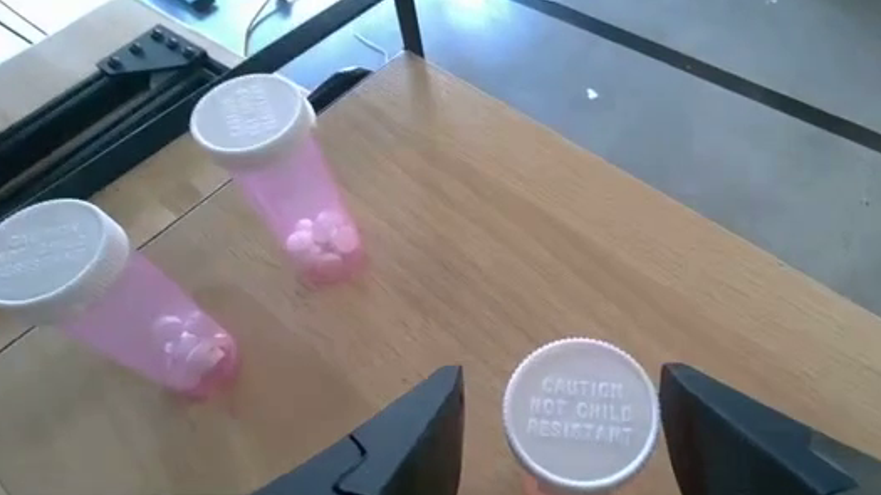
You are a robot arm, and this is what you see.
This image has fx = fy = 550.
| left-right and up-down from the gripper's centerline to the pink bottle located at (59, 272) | left by 4 inches, up by 1 inch |
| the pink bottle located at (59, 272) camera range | 4 inches |
